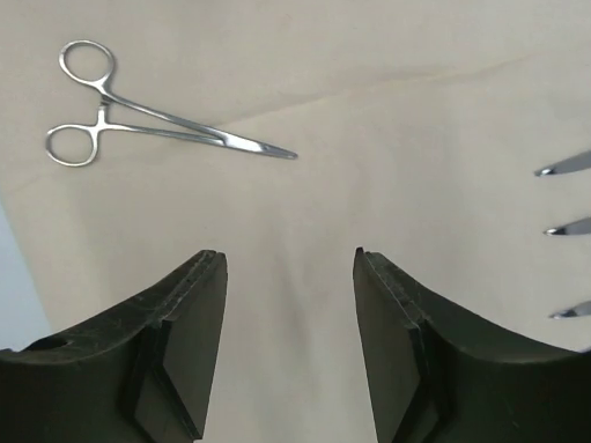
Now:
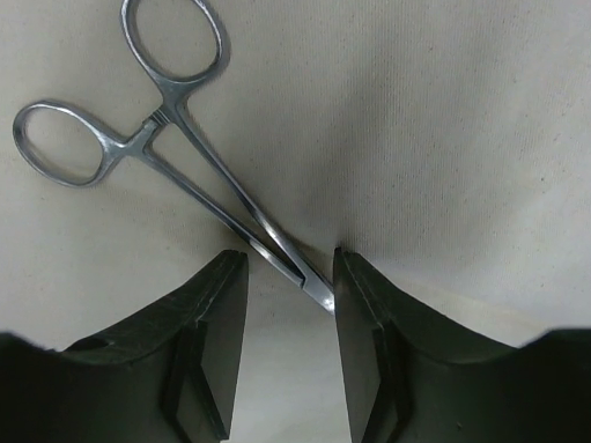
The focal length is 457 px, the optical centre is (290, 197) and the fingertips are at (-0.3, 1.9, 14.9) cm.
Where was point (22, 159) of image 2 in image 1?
[57, 165]
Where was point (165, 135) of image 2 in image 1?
[112, 111]
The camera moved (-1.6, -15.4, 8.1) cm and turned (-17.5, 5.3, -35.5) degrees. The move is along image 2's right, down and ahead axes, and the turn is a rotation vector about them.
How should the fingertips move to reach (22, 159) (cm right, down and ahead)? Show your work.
In image 1: (57, 165)
Lens distortion: small
Corrected for the turn = (57, 165) rotated by (17.5, -5.3, 35.5) degrees = (91, -153)
Shift in y = -153 - 159 = -312 px
Pixels from centre = -153 - 197 = -350 px
Depth = (focal length * move down - pixels from centre * move ahead) / shift = (457 * (-15.4) - (-350) * 8.1) / (-312) = (-7037.8 - (-2835)) / (-312) = -4202.8 / (-312) = 13.5 cm
Right of the camera = (x - centre x) * depth / focal length = (22 - 290) * 13.5 / 457 = -7.9 cm
Down from the camera = (y - centre y) * depth / focal length = (159 - 197) * 13.5 / 457 = -1.1 cm
Offset = (right, down, depth) - fingertips = (-7.9, -1.1, 13.5) - (-0.3, 1.9, 14.9) = (-7.6, -3.0, -1.4) cm
If I closed now, would that point be between the fingertips? no
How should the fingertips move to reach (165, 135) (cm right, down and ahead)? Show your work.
In image 1: (112, 111)
Lens distortion: small
Corrected for the turn = (112, 111) rotated by (17.5, -5.3, 35.5) degrees = (180, -170)
Shift in y = -170 - 135 = -305 px
Pixels from centre = -170 - 197 = -367 px
Depth = (focal length * move down - pixels from centre * move ahead) / shift = (457 * (-15.4) - (-367) * 8.1) / (-305) = (-7037.8 - (-2972.7)) / (-305) = -4065.1 / (-305) = 13.3 cm
Right of the camera = (x - centre x) * depth / focal length = (165 - 290) * 13.3 / 457 = -3.6 cm
Down from the camera = (y - centre y) * depth / focal length = (135 - 197) * 13.3 / 457 = -1.8 cm
Offset = (right, down, depth) - fingertips = (-3.6, -1.8, 13.3) - (-0.3, 1.9, 14.9) = (-3.3, -3.7, -1.6) cm
If I closed now, would that point be between the fingertips? no
